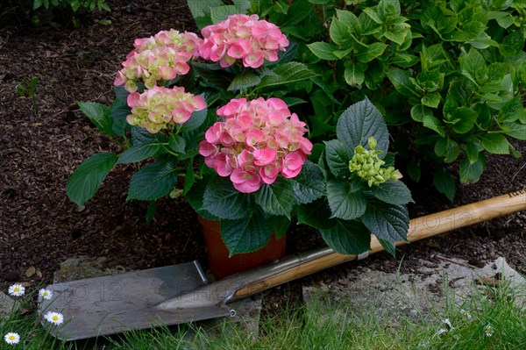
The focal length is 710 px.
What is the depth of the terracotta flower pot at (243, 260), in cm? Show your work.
Endpoints: (198, 219), (286, 238)
Physical span ≈ 35.2 cm
Span in the image = √((286 - 198)² + (238 - 219)²) = 90 px
Depth = focal length · physical span / span in the image = 710 · 35.2 / 90 = 277.7 cm
